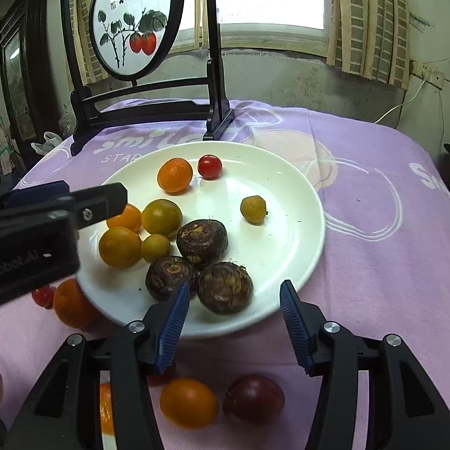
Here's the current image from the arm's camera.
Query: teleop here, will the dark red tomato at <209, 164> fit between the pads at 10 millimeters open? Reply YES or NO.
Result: NO
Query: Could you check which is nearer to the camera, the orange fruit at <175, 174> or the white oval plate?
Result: the white oval plate
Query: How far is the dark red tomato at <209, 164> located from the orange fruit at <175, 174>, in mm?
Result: roughly 45 millimeters
